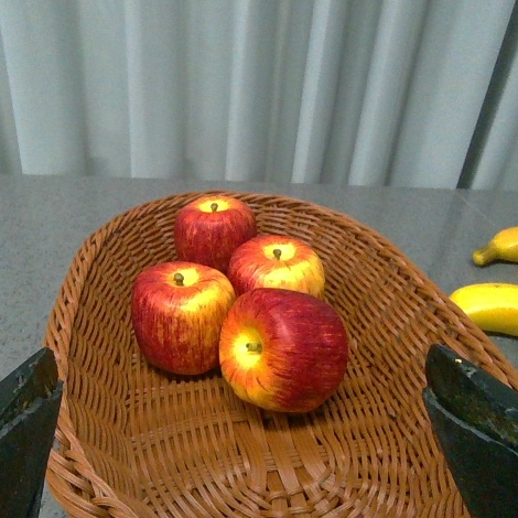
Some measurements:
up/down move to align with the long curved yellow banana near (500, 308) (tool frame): 13.0 centimeters down
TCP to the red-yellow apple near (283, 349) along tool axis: 9.1 centimeters
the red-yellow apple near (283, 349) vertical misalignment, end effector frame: 8.0 centimeters down
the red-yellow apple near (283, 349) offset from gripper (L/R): 3.6 centimeters to the right
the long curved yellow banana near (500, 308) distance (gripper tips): 32.5 centimeters
